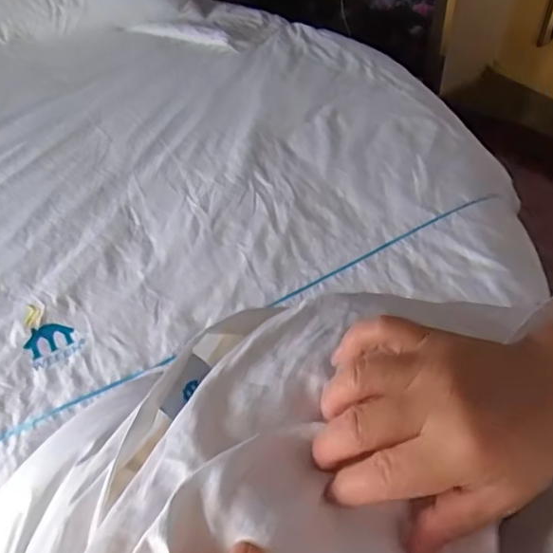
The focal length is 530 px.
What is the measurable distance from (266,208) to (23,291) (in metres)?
0.465

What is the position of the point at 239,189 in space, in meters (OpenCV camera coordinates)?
(-0.075, -0.180, 1.081)

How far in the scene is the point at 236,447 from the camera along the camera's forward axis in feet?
0.803

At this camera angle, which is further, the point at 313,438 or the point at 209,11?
the point at 209,11

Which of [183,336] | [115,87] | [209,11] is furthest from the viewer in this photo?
[209,11]

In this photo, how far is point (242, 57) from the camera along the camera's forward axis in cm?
138.9

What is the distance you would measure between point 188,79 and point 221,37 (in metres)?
0.153

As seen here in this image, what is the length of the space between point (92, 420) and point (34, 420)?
0.208m

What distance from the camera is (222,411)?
26.5 centimetres

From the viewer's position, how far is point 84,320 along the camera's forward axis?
90.0 cm

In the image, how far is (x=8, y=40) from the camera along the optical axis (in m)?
1.452

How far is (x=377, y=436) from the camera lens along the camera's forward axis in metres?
0.225

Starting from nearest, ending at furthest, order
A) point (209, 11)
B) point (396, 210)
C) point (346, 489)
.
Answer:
1. point (346, 489)
2. point (396, 210)
3. point (209, 11)

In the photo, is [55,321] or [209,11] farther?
[209,11]

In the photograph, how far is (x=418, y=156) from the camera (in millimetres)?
1117

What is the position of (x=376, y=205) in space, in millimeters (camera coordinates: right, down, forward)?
(200, -143, 1043)

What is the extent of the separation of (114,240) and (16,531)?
0.574 m

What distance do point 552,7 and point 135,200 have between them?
1.696m

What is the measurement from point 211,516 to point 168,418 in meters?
0.073

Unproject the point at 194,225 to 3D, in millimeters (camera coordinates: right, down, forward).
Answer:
(-157, -100, 1023)

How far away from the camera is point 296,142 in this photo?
1.153 m

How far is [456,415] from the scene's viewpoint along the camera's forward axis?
213 millimetres

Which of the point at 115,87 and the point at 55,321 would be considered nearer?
the point at 55,321
